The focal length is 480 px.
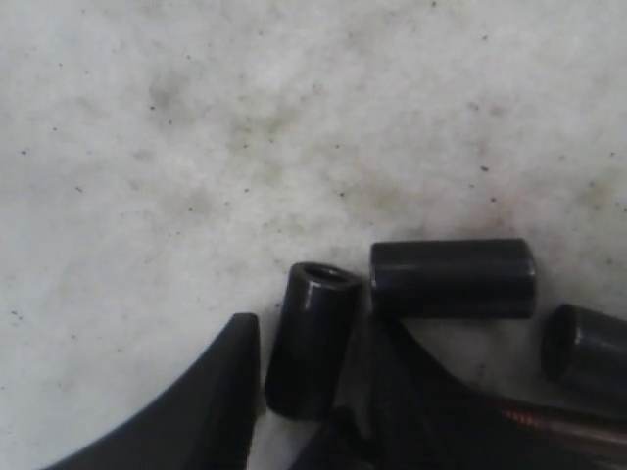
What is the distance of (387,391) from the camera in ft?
0.319

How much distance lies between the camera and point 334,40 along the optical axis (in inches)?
4.52

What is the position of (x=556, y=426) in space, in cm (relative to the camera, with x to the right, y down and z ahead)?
(5.5, 4.8, 10.9)

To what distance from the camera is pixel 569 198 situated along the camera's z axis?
11.1 cm

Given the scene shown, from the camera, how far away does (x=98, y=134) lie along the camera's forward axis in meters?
0.128

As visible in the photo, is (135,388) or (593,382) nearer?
(593,382)

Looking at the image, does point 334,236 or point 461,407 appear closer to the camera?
point 461,407

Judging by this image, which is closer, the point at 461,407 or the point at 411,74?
the point at 461,407

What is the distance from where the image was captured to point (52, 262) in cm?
13.5

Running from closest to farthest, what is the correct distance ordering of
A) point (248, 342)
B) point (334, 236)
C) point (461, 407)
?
point (461, 407) < point (248, 342) < point (334, 236)

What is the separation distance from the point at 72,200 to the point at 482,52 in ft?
0.365

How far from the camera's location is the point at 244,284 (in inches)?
4.98

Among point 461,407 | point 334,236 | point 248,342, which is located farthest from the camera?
point 334,236

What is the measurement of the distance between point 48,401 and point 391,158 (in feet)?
0.395

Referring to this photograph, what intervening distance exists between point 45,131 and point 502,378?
0.134m

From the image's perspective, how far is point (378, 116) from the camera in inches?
4.54

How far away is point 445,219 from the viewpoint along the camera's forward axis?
4.56 inches

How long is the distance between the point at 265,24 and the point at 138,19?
0.108 feet

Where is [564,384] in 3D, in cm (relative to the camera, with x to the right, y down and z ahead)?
(5.4, 3.7, 10.4)

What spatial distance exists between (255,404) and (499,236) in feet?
0.225

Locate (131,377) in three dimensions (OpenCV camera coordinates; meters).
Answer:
(-0.051, 0.046, 0.135)

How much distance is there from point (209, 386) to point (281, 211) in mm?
51

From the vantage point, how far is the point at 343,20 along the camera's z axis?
0.114 meters
